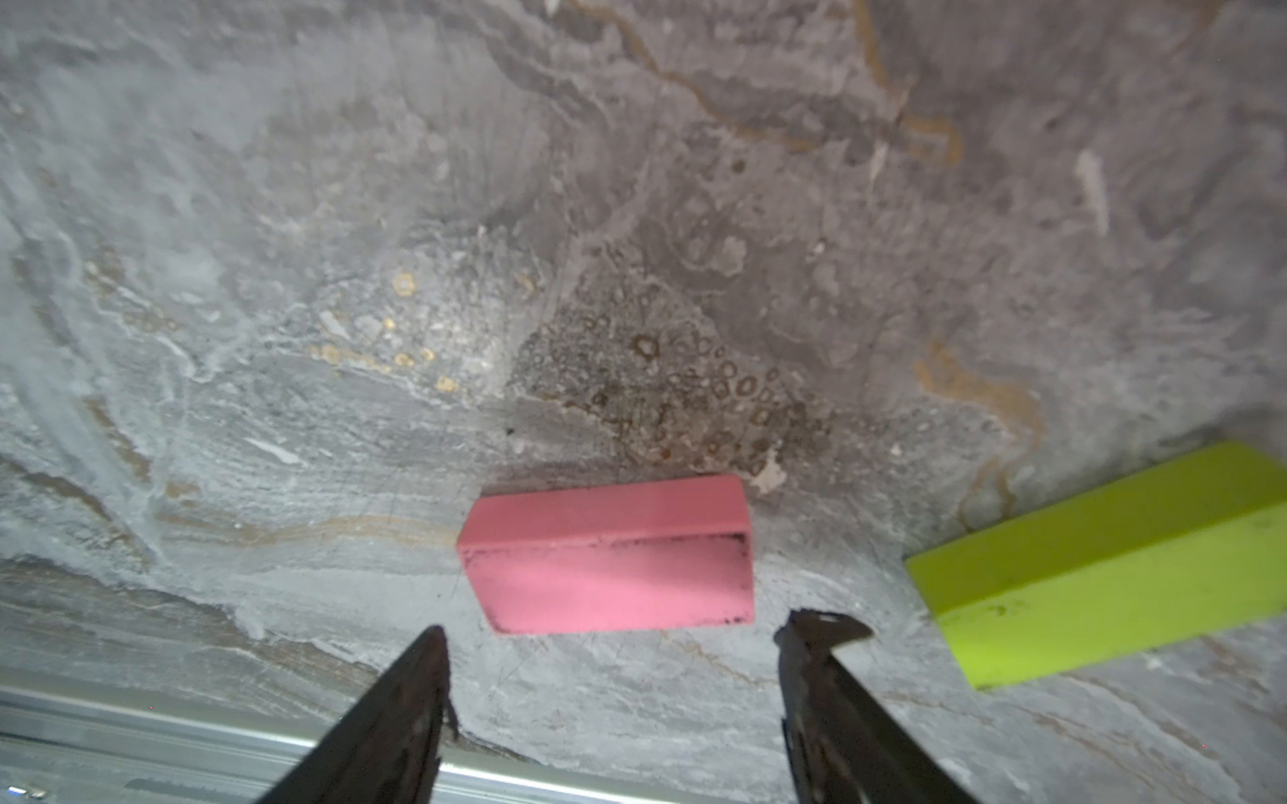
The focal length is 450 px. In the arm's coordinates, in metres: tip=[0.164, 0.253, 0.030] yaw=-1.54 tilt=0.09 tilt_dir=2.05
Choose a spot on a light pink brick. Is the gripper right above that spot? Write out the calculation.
Light pink brick: at (608, 556)
Where the gripper would land: (622, 633)
Gap right in the picture ≈ -0.002 m
Gap up in the picture ≈ 0.022 m
Picture right, in the arm's axes = (cos(yaw), sin(yaw)) = (cos(-1.54), sin(-1.54)) = (0.031, -1.000)
Picture up, in the arm's axes = (-sin(yaw), cos(yaw)) = (1.000, 0.031)
Move = gap right × picture right + gap up × picture up = -0.002 × (0.031, -1.000) + 0.022 × (1.000, 0.031) = (0.022, 0.003) m
Goal = tip + move = (0.164, 0.253) + (0.022, 0.003) = (0.186, 0.256) m
Length of the move = √(0.022² + 0.003²) = 0.022 m
Lined up (within 0.02 m)? 0.022 ≥ 0.02, so no
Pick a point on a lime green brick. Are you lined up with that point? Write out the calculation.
Lime green brick: at (1108, 571)
Where the gripper would land: (622, 633)
Gap right in the picture ≈ 0.089 m
Gap up in the picture ≈ 0.026 m
Picture right, in the arm's axes = (cos(yaw), sin(yaw)) = (cos(-1.54), sin(-1.54)) = (0.031, -1.000)
Picture up, in the arm's axes = (-sin(yaw), cos(yaw)) = (1.000, 0.031)
Move = gap right × picture right + gap up × picture up = 0.089 × (0.031, -1.000) + 0.026 × (1.000, 0.031) = (0.029, -0.088) m
Goal = tip + move = (0.164, 0.253) + (0.029, -0.088) = (0.193, 0.165) m
Length of the move = √(0.029² + (-0.088)²) = 0.093 m
Lined up (within 0.02 m)? 0.093 ≥ 0.02, so no
